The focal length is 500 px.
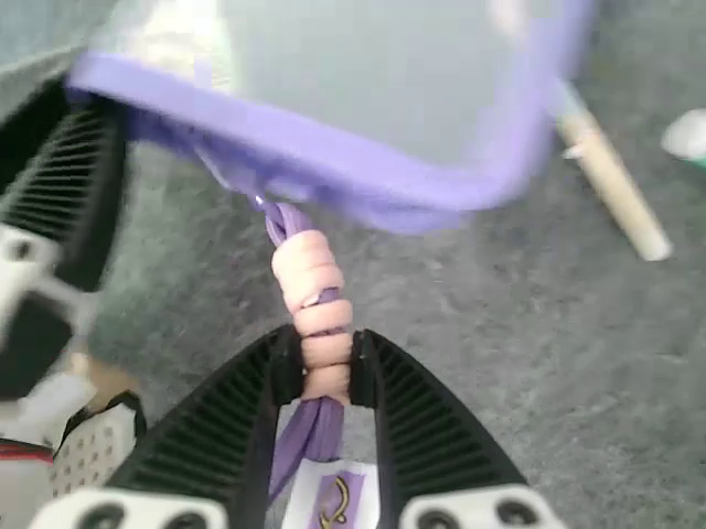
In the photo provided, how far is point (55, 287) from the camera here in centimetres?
12.0

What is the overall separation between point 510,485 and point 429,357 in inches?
6.99

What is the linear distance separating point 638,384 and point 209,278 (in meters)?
0.23

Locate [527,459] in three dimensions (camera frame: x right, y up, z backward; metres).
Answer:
(0.088, -0.104, -0.269)

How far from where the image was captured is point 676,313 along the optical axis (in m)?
0.25

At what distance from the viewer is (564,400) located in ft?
0.86

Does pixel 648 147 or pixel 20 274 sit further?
pixel 648 147

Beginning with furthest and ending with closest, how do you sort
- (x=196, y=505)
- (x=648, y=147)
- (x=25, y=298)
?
(x=648, y=147), (x=25, y=298), (x=196, y=505)

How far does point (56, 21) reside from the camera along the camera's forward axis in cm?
23.0

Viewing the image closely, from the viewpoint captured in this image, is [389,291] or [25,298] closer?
[25,298]

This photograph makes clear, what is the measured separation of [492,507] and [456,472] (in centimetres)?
1.1

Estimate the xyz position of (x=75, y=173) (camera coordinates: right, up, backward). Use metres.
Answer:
(-0.078, 0.025, -0.135)

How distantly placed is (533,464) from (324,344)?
0.20 m

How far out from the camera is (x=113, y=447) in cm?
25.5

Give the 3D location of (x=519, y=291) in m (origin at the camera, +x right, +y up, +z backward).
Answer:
(0.078, -0.013, -0.251)

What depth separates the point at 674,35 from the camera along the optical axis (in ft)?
0.74

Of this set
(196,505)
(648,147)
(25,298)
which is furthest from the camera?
(648,147)

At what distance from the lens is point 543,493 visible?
10.70 inches

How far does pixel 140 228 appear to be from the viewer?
0.820 feet

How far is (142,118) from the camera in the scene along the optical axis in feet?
0.49

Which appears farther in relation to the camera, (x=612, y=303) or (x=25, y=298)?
(x=612, y=303)

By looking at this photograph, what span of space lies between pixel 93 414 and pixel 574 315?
258mm

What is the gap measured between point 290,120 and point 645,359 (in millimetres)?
223
